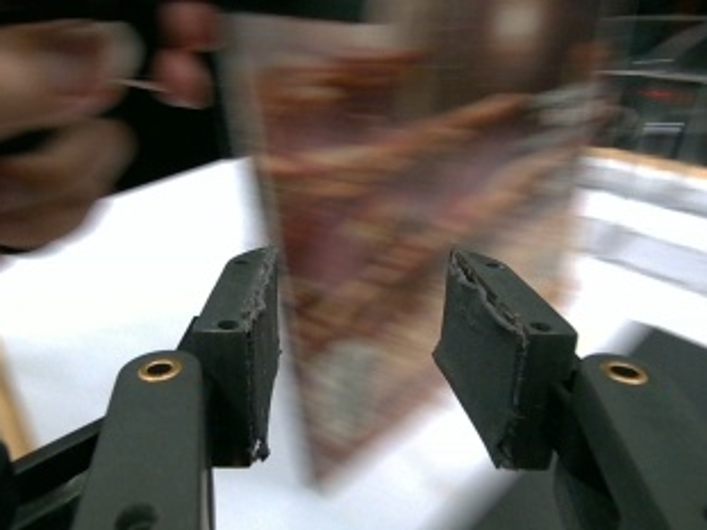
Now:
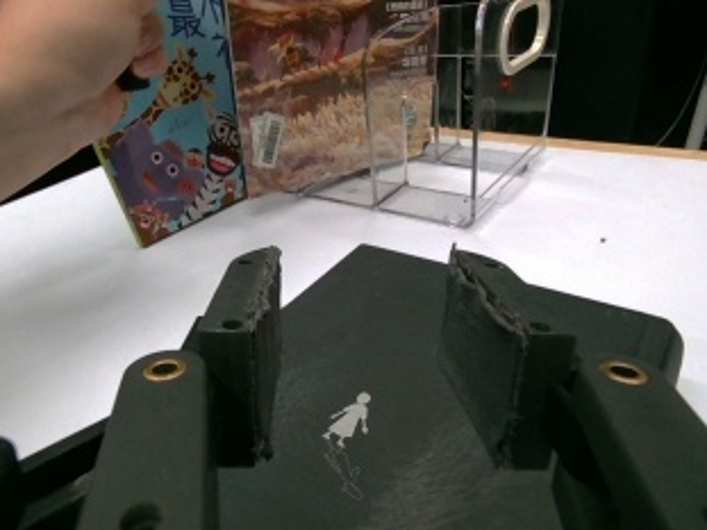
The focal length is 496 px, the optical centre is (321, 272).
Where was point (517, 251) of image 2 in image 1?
out of view
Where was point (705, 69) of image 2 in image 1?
out of view
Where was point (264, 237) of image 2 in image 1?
hidden
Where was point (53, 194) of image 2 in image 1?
[211, 176]
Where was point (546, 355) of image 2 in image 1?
on the gripper
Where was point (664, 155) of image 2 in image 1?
out of view
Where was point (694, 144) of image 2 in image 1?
out of view
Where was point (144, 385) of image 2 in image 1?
on the gripper
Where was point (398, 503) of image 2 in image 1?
out of view
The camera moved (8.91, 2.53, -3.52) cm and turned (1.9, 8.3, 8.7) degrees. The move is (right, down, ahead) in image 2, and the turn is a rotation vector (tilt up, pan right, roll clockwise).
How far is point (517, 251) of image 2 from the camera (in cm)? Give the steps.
Match in image 1: out of view, so can't triangulate
Depth ≈ 31.3 cm
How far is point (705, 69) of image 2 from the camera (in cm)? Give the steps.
Match in image 1: out of view, so can't triangulate
Depth ≈ 146.5 cm
